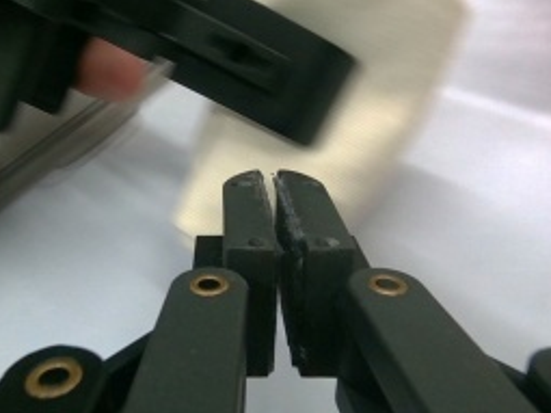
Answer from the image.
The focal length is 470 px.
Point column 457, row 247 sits 5 inches from the camera.
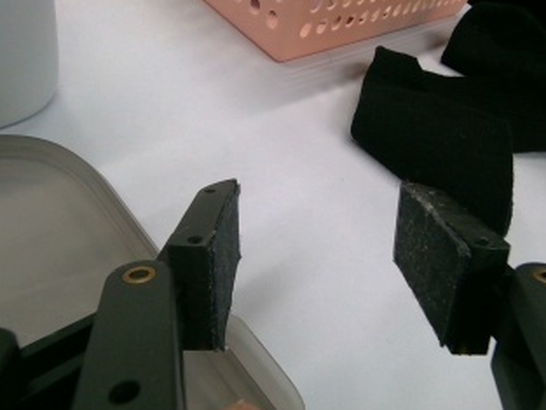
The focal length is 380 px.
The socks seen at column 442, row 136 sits 7 inches from the camera.
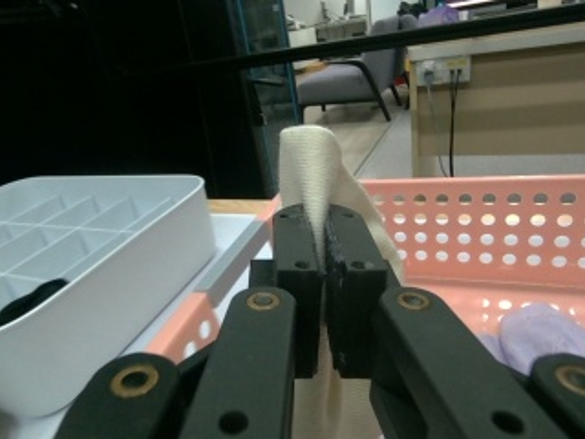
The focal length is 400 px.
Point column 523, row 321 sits 10 inches from the camera.
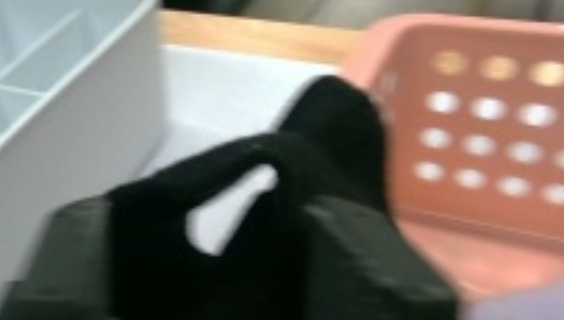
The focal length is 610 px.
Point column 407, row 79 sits 9 inches from the camera.
